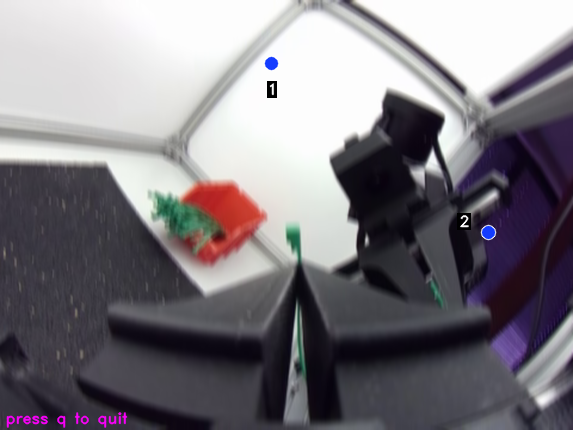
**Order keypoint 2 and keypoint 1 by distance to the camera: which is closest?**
keypoint 1

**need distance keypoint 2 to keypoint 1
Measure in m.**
2.541 m

